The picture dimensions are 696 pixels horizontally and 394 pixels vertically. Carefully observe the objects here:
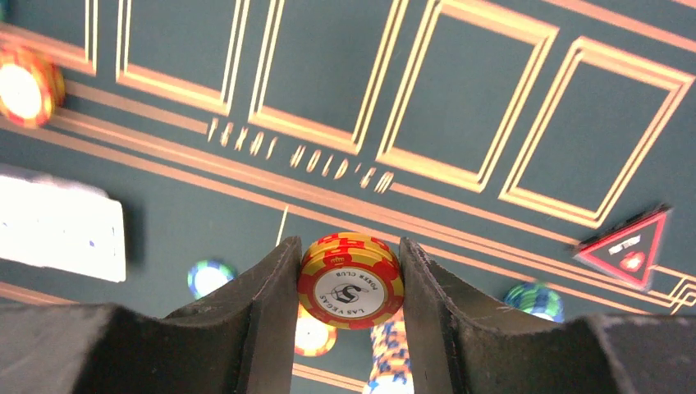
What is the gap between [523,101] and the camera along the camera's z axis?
227 millimetres

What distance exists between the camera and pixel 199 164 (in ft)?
0.84

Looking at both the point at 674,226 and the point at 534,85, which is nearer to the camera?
the point at 534,85

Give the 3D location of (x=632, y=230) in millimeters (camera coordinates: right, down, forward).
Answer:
(196, 20, 248)

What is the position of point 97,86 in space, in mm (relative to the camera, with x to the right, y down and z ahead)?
(-174, -78, 238)

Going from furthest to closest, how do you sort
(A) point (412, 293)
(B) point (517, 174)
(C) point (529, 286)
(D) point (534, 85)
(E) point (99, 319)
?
1. (C) point (529, 286)
2. (B) point (517, 174)
3. (D) point (534, 85)
4. (A) point (412, 293)
5. (E) point (99, 319)

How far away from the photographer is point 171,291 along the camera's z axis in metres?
0.30

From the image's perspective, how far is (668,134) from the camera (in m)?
0.23

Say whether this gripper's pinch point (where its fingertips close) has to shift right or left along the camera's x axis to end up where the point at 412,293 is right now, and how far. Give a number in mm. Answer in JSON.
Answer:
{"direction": "right", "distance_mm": 21}

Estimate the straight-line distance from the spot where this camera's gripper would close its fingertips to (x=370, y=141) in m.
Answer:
0.12

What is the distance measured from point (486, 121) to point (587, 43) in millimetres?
72

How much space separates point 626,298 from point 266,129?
304mm

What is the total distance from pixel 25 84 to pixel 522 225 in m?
0.34

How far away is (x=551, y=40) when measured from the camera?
0.701ft

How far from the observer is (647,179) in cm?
24.2

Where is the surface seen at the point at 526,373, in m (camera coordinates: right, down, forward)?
(0.023, 0.023, 0.048)

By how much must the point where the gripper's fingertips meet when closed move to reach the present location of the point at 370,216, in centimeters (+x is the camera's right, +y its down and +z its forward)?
(1.4, -1.6, 11.5)

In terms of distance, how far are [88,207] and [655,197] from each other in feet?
1.32

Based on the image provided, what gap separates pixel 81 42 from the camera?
0.747 ft

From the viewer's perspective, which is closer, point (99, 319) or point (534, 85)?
point (99, 319)

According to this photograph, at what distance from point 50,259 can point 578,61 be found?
1.305 ft

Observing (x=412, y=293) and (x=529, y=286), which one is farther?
(x=529, y=286)

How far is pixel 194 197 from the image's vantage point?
26.5 cm

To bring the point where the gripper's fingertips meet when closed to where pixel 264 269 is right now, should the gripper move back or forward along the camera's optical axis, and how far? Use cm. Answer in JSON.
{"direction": "back", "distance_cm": 4.3}

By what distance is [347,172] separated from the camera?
252 millimetres

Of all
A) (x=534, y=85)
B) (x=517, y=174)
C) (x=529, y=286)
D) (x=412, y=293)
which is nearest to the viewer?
(x=412, y=293)

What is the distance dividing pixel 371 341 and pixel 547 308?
135 mm
